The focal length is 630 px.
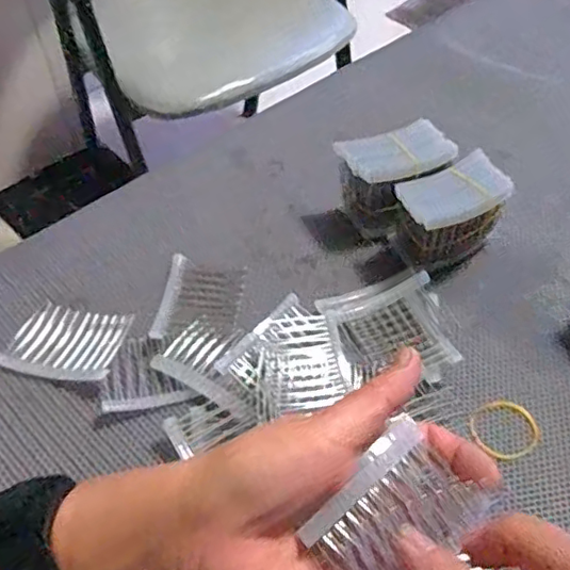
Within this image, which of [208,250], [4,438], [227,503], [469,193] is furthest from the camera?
[208,250]

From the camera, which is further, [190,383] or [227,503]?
[190,383]

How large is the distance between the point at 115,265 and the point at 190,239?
0.048 meters

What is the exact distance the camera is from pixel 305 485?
9.12 inches

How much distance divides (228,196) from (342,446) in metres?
0.235

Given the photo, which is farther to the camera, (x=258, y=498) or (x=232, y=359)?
(x=232, y=359)

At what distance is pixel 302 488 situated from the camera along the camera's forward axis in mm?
231

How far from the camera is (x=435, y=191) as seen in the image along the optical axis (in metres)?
0.359

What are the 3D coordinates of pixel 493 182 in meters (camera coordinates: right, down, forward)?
(0.124, -0.061, 0.363)

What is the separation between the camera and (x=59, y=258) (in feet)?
1.288

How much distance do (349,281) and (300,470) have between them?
171 mm

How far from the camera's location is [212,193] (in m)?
0.430

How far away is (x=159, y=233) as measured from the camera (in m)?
0.404

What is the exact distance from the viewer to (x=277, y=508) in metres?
0.230

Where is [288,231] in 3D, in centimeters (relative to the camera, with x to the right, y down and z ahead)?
(0.3, -3.5, 41.1)

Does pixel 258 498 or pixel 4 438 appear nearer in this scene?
pixel 258 498

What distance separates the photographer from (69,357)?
13.81 inches

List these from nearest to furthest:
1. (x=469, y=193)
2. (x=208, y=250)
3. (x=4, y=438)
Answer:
(x=4, y=438) < (x=469, y=193) < (x=208, y=250)

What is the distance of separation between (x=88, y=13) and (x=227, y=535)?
102.9 cm

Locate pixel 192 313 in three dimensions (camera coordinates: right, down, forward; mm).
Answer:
(-52, 16, 364)

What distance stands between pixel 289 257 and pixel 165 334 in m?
0.092

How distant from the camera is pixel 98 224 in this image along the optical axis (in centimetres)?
41.2

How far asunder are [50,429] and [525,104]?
1.377 feet
